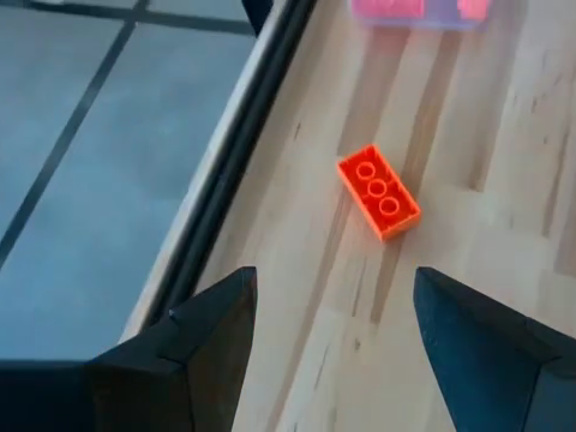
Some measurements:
- Quick one: depth of the orange-red block at <378, 193> (millimeters)?
= 280
- I want to know how far the spot at <183, 226> is from the orange-red block at <378, 193>. (in millimeters)
= 157
- the spot at <573, 108> vs the spot at <109, 221>, which is further away
= spot at <109, 221>
- What is the depth value of the spot at <75, 131> (millimeters)?
= 1599
- Report the depth value at the spot at <183, 226>. (in millimeters)
= 318
- please estimate depth for the spot at <493, 108>
(in millimeters)
= 295
- the depth at the spot at <439, 143> (millimeters)?
= 297
- Depth reading at the spot at <383, 111> (millimeters)?
= 321
